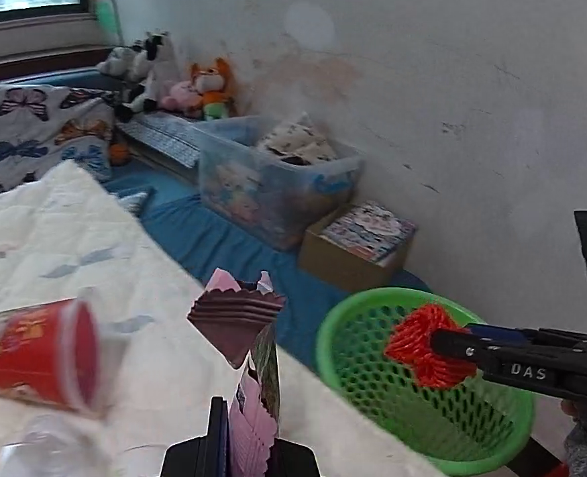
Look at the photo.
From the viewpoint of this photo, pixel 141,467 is 17.7 centimeters away.
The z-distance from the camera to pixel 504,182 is 91.7 centimeters.
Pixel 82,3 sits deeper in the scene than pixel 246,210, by 83.6 centimeters.
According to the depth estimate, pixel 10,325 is 22.3 centimeters from the camera.
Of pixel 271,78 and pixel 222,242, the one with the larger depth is pixel 271,78.
